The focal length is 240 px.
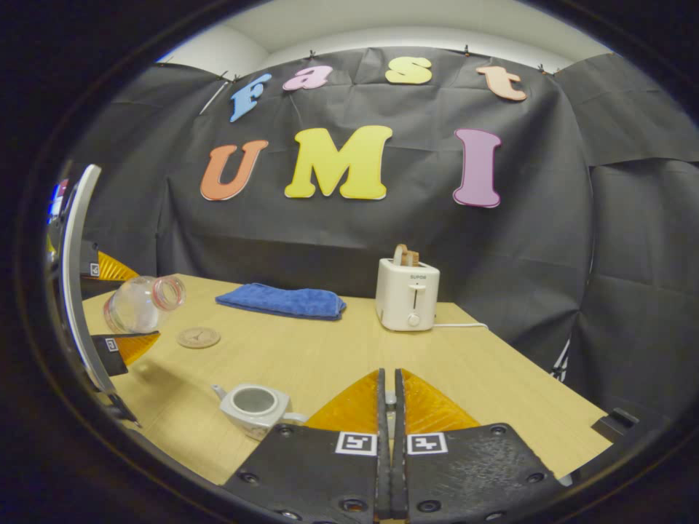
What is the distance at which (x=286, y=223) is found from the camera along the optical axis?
84.7cm

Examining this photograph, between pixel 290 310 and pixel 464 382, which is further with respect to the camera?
pixel 290 310

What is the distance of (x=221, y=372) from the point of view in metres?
0.299

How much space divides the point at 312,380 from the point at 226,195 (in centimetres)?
87.6

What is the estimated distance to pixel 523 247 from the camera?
0.642 meters

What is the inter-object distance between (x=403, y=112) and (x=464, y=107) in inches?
9.16

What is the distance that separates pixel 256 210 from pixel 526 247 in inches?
38.18

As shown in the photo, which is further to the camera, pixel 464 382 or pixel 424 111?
pixel 424 111

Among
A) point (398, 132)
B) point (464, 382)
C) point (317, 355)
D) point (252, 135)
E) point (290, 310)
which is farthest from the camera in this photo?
point (252, 135)

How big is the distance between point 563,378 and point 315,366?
85.8 cm

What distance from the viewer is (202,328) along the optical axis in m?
0.445

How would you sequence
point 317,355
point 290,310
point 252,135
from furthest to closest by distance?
point 252,135
point 290,310
point 317,355

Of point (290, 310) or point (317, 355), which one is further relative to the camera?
point (290, 310)

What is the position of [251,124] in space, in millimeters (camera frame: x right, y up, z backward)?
(-450, 679, -823)

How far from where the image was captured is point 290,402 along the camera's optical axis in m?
0.194

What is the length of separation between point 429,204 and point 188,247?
1042mm

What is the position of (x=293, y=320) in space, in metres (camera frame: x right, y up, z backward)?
(-0.147, -0.167, -0.595)

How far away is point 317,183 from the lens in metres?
0.823

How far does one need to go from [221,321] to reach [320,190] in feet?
1.894

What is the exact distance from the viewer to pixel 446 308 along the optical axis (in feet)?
2.514

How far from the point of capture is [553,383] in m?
0.243

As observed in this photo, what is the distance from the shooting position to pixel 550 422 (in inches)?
6.03

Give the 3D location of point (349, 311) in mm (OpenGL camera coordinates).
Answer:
(-2, -165, -711)
